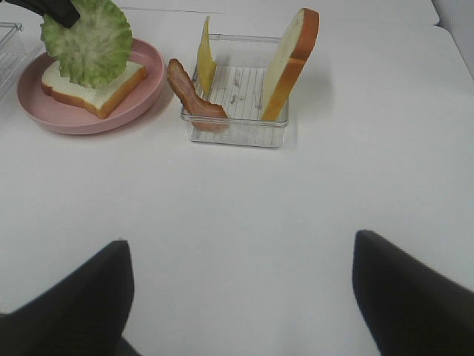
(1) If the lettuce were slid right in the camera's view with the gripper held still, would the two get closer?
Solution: yes
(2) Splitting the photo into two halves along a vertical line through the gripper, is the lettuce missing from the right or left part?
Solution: right
